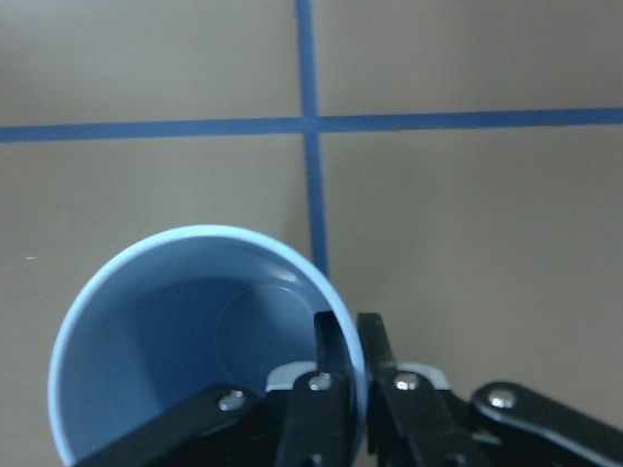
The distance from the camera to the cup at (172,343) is 0.210 metres.
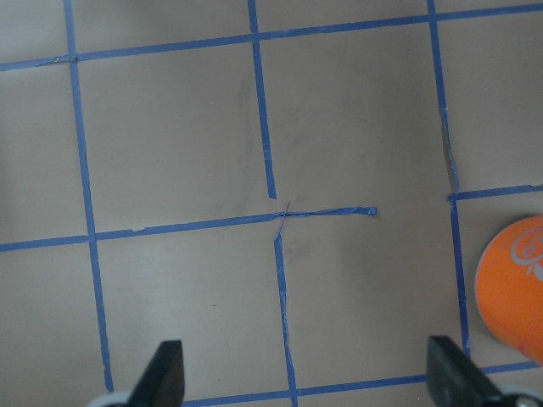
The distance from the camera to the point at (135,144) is 0.522 metres.
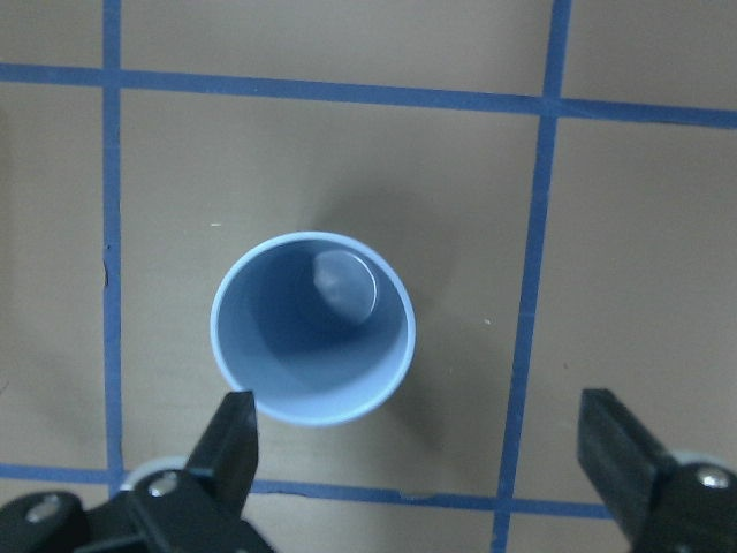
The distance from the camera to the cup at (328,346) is 0.292 metres.
